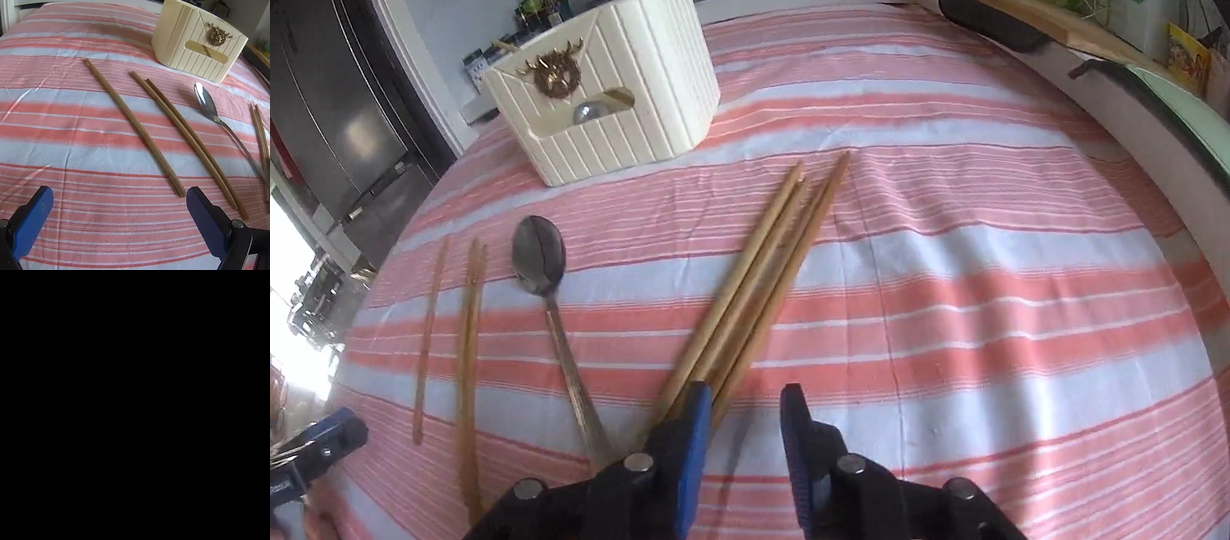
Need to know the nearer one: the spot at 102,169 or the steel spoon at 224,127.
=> That would be the spot at 102,169.
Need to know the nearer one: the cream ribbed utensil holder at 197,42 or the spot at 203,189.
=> That would be the spot at 203,189.
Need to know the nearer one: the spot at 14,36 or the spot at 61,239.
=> That would be the spot at 61,239.
